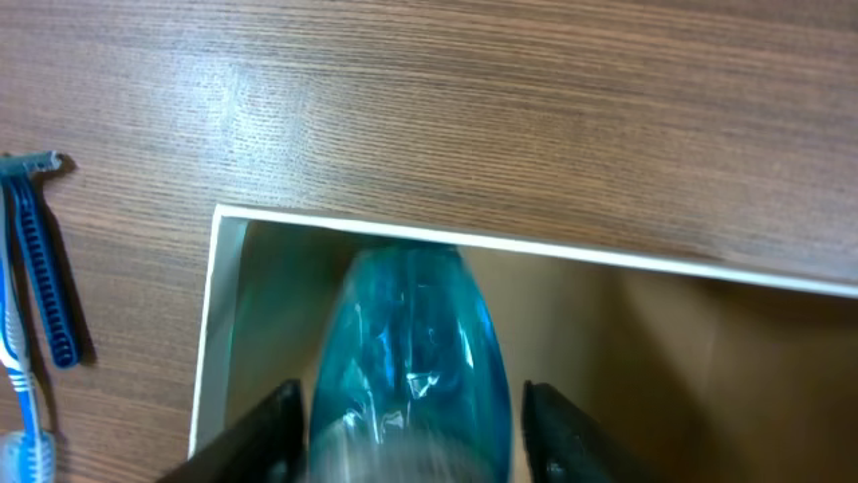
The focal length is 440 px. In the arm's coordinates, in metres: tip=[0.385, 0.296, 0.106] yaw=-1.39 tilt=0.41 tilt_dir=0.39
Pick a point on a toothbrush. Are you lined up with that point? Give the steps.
Toothbrush: pixel (24, 454)
Spot straight below the gripper: (447, 306)
Error right in the image ≈ -0.221 m
Error up in the image ≈ -0.083 m
Image right, in the arm's axes = (cos(yaw), sin(yaw)) = (cos(-1.39), sin(-1.39)) = (0.180, -0.984)
Image up, in the arm's axes = (-sin(yaw), cos(yaw)) = (0.984, 0.180)
Move = error right × image right + error up × image up = -0.221 × (0.180, -0.984) + (-0.083) × (0.984, 0.180) = (-0.121, 0.203) m
New position = tip + move = (0.385, 0.296) + (-0.121, 0.203) = (0.264, 0.499) m
Distance to move = √((-0.121)² + 0.203²) = 0.236 m
Lined up (within 0.02 m)? 0.236 ≥ 0.02, so no
